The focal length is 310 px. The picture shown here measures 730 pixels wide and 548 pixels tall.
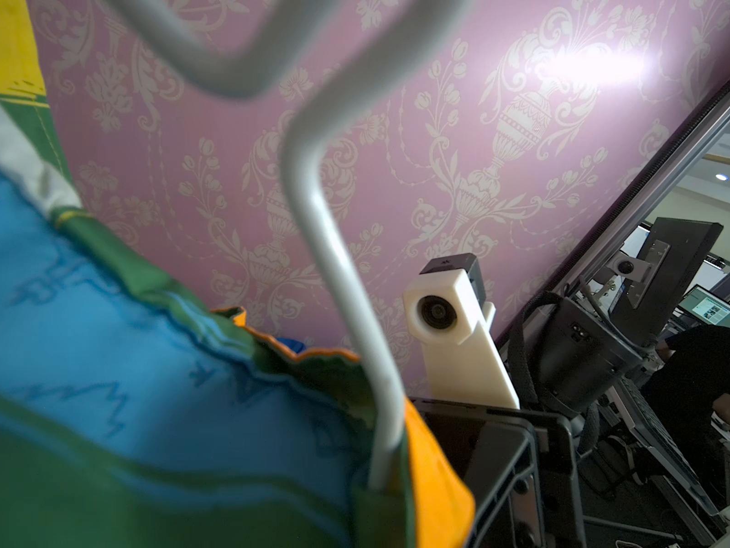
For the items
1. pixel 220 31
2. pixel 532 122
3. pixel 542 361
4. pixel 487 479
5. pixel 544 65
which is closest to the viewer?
pixel 487 479

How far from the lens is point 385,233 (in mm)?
556

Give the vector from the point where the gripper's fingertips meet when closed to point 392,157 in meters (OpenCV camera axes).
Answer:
(0.043, -0.225, 0.394)

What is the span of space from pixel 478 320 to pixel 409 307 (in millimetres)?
36

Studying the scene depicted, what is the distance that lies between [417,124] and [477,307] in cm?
38.9

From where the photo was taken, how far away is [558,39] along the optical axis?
1.388ft

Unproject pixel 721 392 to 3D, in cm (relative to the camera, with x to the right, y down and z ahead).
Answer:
(218.4, 67.9, 184.4)

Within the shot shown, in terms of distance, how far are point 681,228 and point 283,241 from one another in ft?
2.142

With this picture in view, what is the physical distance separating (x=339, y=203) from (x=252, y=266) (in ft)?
0.644

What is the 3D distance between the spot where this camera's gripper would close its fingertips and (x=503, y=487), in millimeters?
72

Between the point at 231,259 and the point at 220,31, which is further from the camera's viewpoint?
the point at 231,259

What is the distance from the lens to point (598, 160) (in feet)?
1.668

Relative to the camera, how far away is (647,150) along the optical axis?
504 millimetres

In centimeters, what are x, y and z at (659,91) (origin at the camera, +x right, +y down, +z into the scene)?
(45.7, -26.5, 46.1)

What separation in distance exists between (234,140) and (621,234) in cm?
68.0

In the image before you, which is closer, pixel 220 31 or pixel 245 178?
pixel 220 31

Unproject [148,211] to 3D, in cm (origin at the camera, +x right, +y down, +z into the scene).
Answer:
(-35.2, -9.7, 50.7)

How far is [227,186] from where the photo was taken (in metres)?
0.496

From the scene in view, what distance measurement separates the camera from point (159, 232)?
52.5 cm

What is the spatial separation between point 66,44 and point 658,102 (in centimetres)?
84.6

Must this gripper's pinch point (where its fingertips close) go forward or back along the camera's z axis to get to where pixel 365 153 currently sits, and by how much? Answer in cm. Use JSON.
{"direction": "forward", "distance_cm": 39.0}

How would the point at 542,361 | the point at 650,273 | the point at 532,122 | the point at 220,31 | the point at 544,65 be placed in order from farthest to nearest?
the point at 650,273, the point at 532,122, the point at 544,65, the point at 220,31, the point at 542,361

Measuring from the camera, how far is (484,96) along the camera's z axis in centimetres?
45.4

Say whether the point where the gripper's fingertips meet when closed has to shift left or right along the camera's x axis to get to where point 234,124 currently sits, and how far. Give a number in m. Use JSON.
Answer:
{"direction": "left", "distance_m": 0.194}

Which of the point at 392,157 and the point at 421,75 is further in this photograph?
the point at 392,157

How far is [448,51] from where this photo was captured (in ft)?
1.393

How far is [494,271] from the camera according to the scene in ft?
1.998
